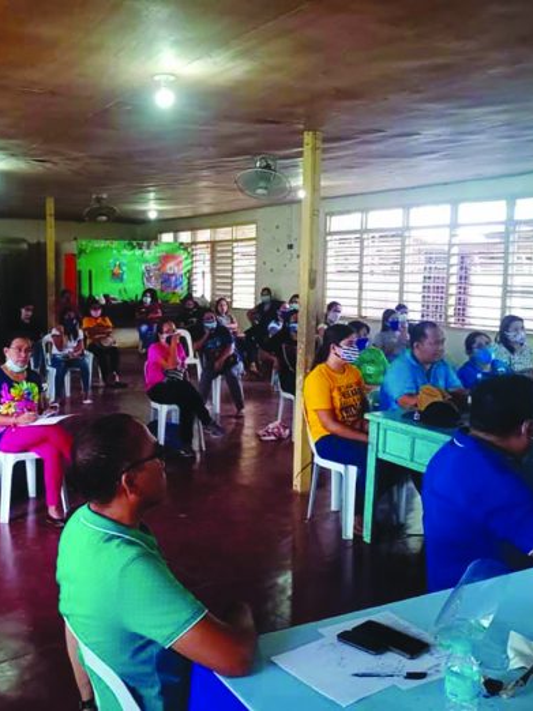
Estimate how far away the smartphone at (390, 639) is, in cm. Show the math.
Edges: (359, 626), (427, 652)
Physical span parallel to the image plane ~ 15.6 cm
Span in the image = sqrt((427 - 359)**2 + (652 - 626)**2) = 73 px
Focal length ~ 710 px
Distance from the camera = focal length * physical span / span in the image = 710 * 15.6 / 73 = 151.7 cm
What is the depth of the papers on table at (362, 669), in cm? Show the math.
Edges: (294, 678), (431, 637)
Physical span parallel to the image plane ~ 29.2 cm
Span in the image = sqrt((431 - 294)**2 + (678 - 637)**2) = 143 px
Distance from the camera = focal length * physical span / span in the image = 710 * 29.2 / 143 = 145.0 cm
